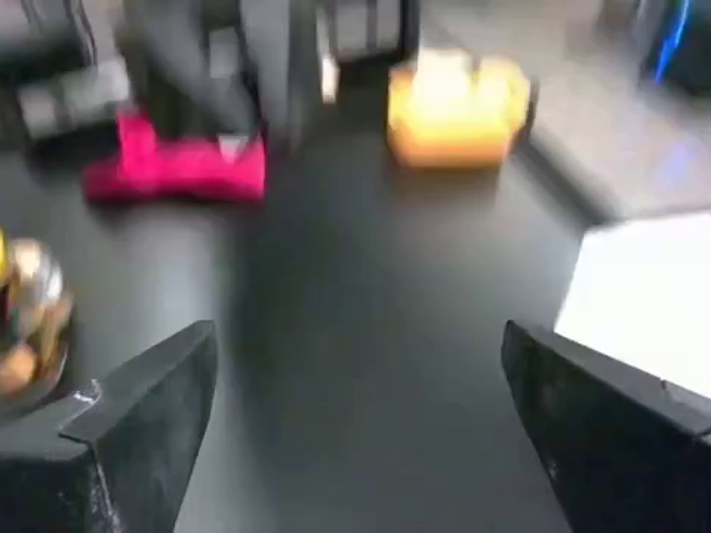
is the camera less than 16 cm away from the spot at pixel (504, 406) no
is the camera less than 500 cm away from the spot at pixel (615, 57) yes
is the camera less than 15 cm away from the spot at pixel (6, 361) no
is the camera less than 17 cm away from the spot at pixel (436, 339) no
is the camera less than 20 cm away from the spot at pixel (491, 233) no
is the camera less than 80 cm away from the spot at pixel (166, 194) yes
